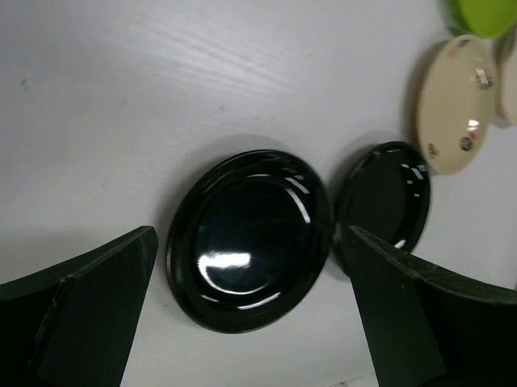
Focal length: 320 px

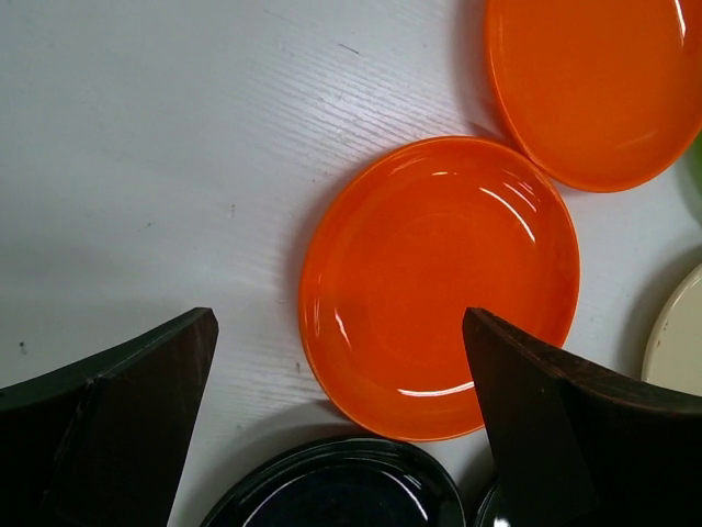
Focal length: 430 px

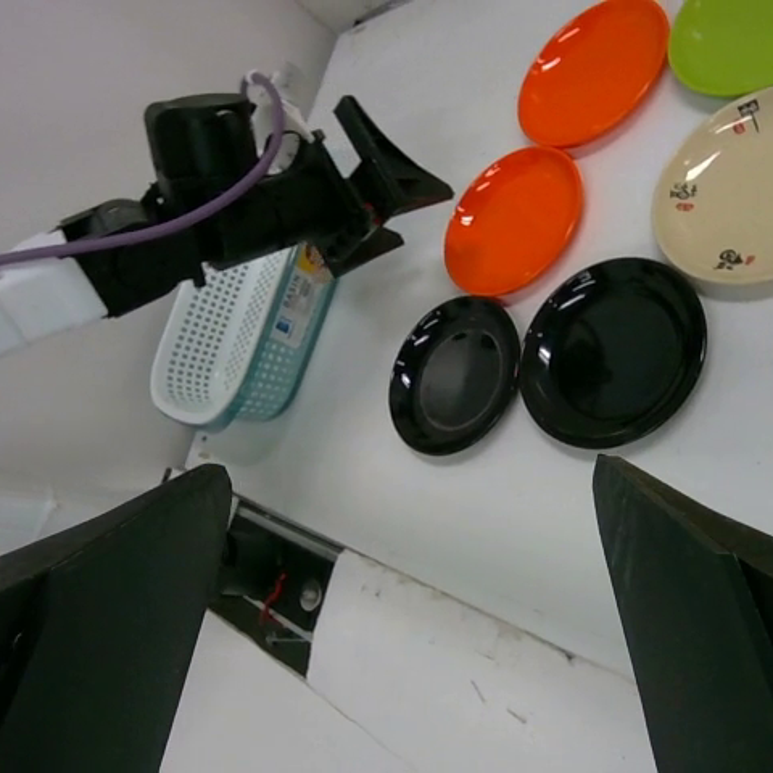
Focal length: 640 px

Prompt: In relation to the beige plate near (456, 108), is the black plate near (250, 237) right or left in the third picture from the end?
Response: left

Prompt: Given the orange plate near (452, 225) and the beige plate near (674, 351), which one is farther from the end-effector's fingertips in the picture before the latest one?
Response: the beige plate

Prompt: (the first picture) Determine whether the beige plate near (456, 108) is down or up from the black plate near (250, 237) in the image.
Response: up

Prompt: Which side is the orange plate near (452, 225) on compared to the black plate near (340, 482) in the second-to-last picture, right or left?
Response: right

